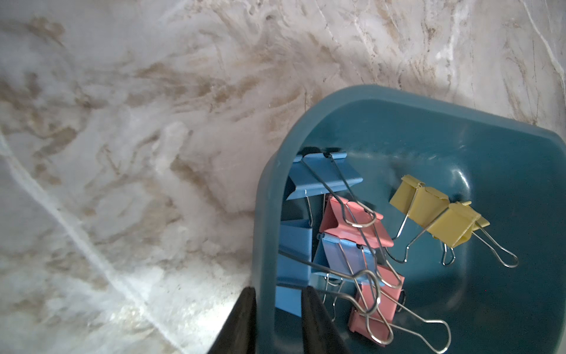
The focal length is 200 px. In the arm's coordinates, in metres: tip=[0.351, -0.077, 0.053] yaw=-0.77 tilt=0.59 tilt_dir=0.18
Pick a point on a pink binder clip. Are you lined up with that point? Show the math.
Pink binder clip: pixel (335, 226)
Where the gripper would land: (257, 261)
Offset right in the picture ≈ 0.046 m
Offset up in the picture ≈ 0.023 m
Picture right, in the arm's axes = (cos(yaw), sin(yaw)) = (cos(-0.77), sin(-0.77)) = (0.718, -0.696)
Picture up, in the arm's axes = (-sin(yaw), cos(yaw)) = (0.696, 0.718)
Move = offset right × picture right + offset up × picture up = 0.046 × (0.718, -0.696) + 0.023 × (0.696, 0.718) = (0.049, -0.016) m
Target = tip + move = (0.351, -0.077) + (0.049, -0.016) = (0.400, -0.093) m
Length of the move = √(0.049² + (-0.016)²) = 0.052 m
Lined up (within 0.02 m)? 0.052 ≥ 0.02, so no
